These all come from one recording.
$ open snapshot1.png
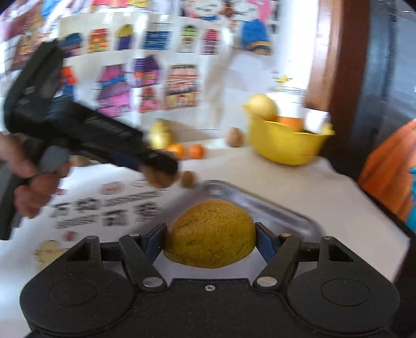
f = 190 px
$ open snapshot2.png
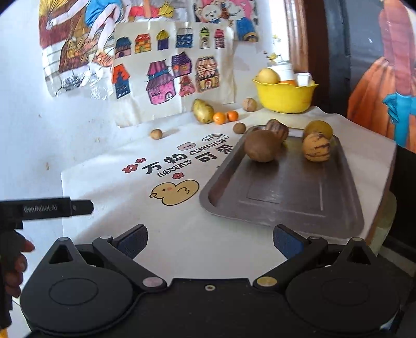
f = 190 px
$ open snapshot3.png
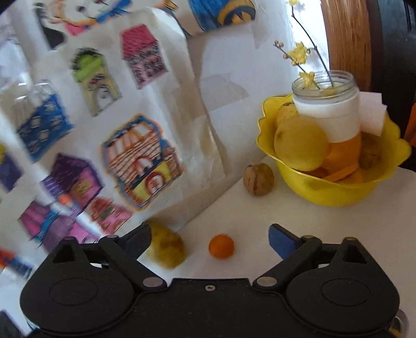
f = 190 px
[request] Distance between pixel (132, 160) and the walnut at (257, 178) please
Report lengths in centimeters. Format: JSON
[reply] {"value_cm": 17.0}
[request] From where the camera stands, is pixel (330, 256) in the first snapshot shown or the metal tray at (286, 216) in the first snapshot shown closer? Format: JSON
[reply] {"value": "pixel (330, 256) in the first snapshot shown"}
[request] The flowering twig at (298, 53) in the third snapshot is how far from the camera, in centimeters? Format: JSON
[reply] {"value_cm": 20.0}
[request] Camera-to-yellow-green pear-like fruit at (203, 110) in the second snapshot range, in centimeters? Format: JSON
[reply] {"value_cm": 48.3}
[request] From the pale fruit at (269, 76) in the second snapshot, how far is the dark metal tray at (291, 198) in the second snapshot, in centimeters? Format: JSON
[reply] {"value_cm": 38.0}
